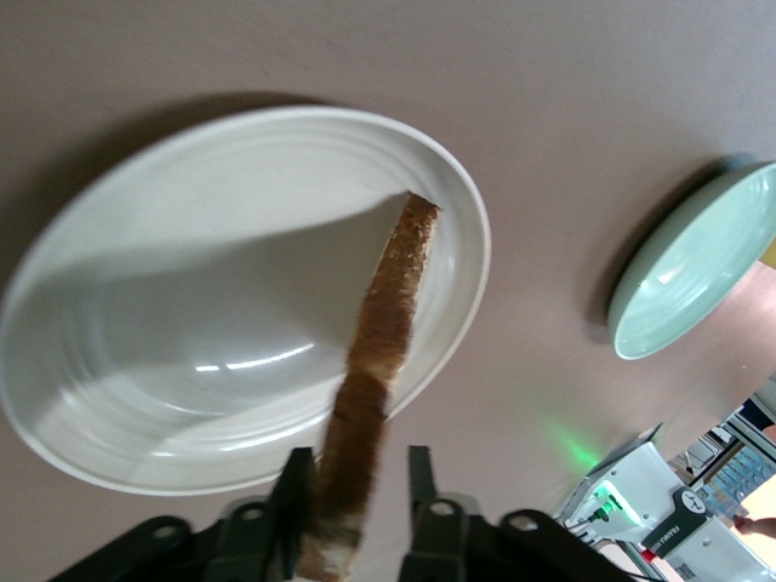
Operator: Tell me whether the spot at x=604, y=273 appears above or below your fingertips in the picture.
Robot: Above.
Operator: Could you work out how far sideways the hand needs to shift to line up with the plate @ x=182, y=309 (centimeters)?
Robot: Left 7.1 centimetres.
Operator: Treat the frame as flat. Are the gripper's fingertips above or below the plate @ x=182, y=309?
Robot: Below.
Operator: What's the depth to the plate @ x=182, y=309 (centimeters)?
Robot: 18.1 centimetres.
